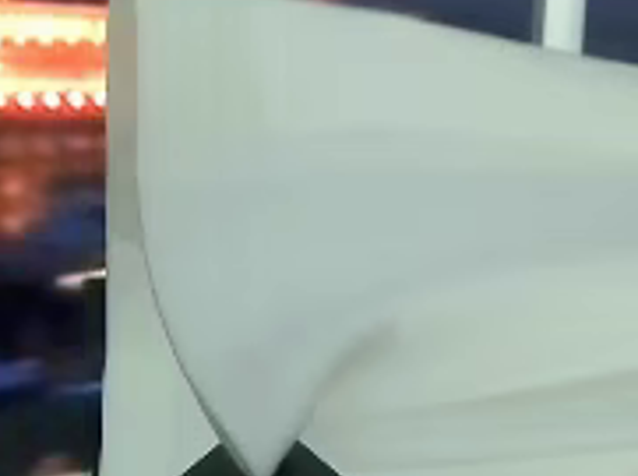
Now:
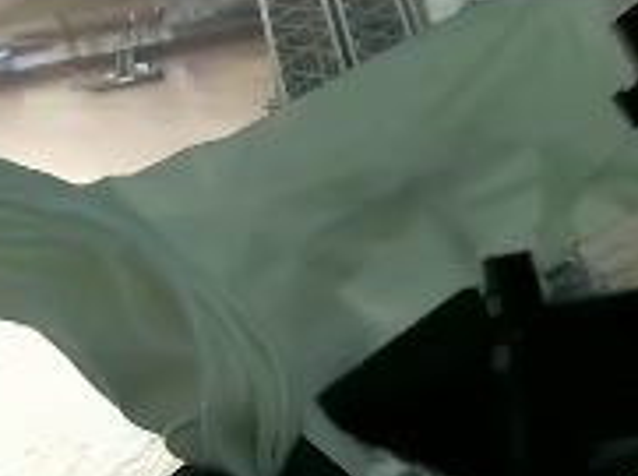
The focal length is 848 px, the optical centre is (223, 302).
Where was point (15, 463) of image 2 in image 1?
out of view
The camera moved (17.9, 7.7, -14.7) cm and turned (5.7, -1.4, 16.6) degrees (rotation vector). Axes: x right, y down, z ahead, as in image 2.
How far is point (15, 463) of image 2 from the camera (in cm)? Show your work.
Same point in image 1: out of view, so can't triangulate
Depth ≈ 40.7 cm
